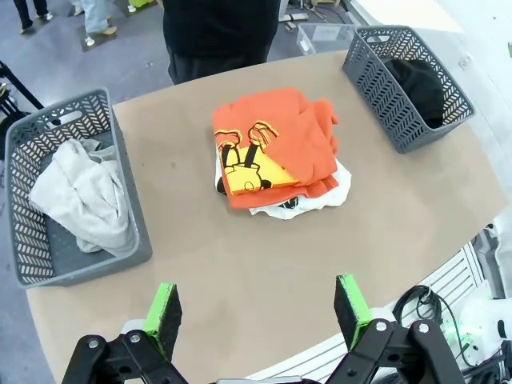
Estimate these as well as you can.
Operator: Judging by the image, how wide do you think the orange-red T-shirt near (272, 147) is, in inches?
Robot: 8.3 in
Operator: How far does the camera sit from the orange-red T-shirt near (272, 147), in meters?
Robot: 0.466 m
